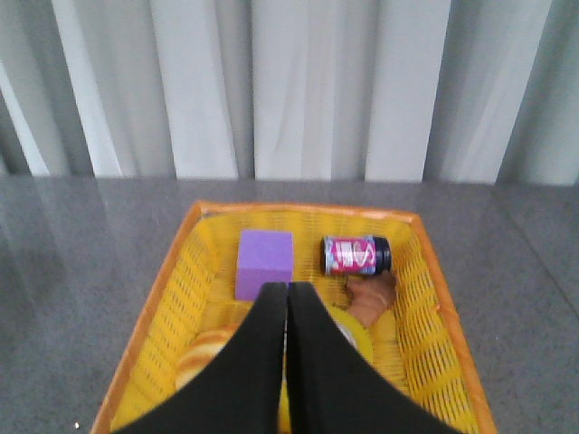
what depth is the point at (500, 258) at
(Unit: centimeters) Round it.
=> 59
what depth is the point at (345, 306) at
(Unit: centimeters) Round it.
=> 50
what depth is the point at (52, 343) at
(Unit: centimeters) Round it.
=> 47
